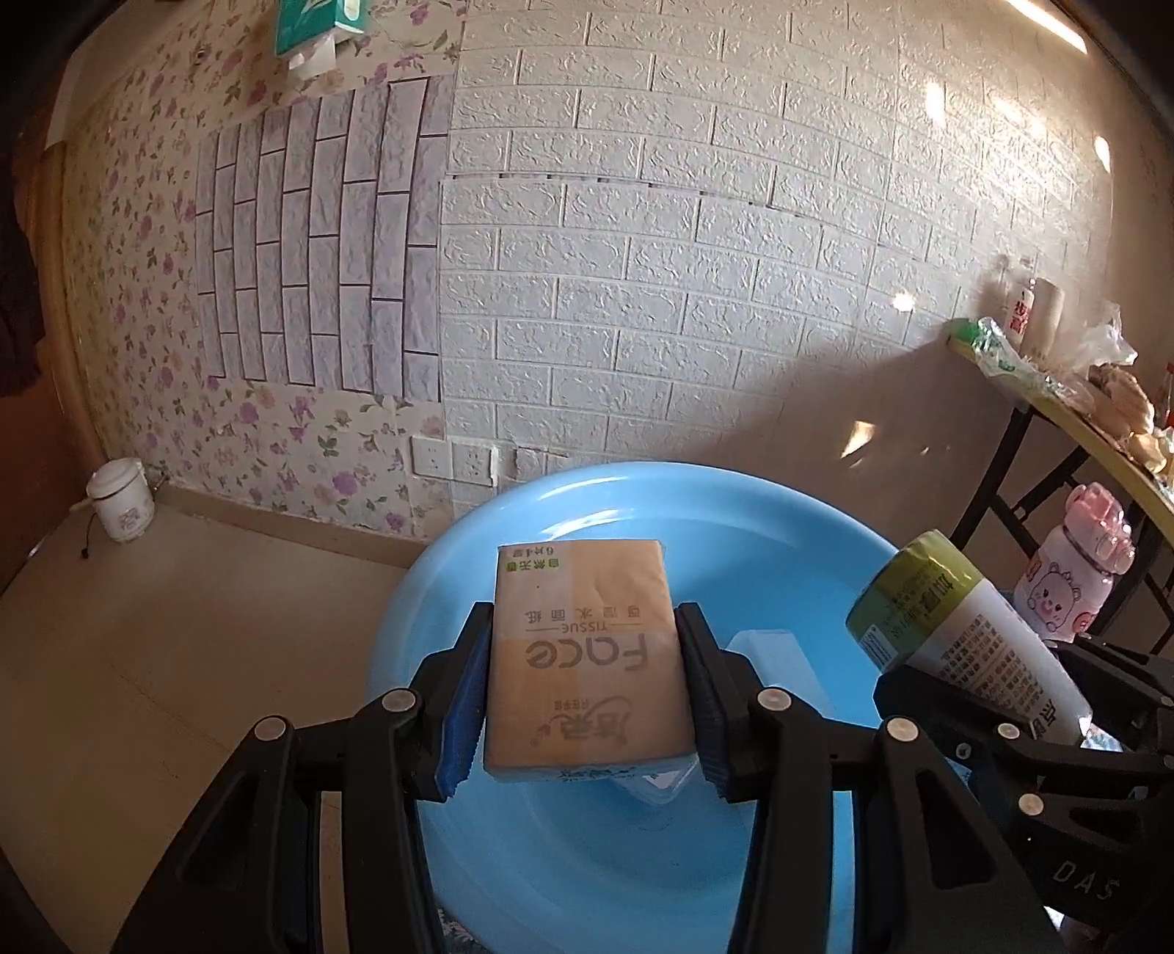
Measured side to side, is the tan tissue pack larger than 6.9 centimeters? no
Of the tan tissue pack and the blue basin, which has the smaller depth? the tan tissue pack
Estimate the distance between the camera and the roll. 8.9 centimeters
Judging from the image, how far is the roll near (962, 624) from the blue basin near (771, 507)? 15.8 centimeters
